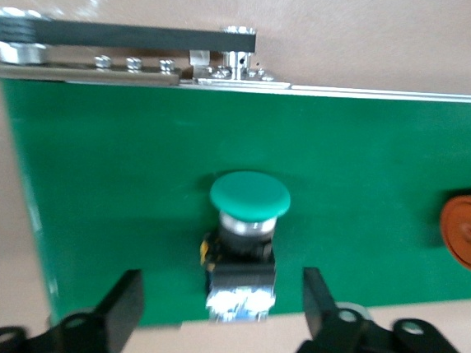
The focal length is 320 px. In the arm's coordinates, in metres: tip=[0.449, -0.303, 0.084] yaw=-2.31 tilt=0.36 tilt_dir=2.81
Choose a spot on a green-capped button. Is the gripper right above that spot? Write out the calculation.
Green-capped button: at (245, 242)
Where the gripper would land: (223, 279)
Error right in the picture ≈ 0.012 m
Error up in the picture ≈ 0.018 m
Picture right, in the arm's axes = (cos(yaw), sin(yaw)) = (cos(-2.31), sin(-2.31)) = (-0.674, -0.739)
Picture up, in the arm's axes = (-sin(yaw), cos(yaw)) = (0.739, -0.674)
Move = error right · picture right + error up · picture up = 0.012 · (-0.674, -0.739) + 0.018 · (0.739, -0.674) = (0.005, -0.021) m
New position = tip + move = (0.449, -0.303) + (0.005, -0.021) = (0.454, -0.324) m
Length of the move = √(0.005² + (-0.021)²) = 0.022 m
Lined up (within 0.02 m)? 0.022 ≥ 0.02, so no
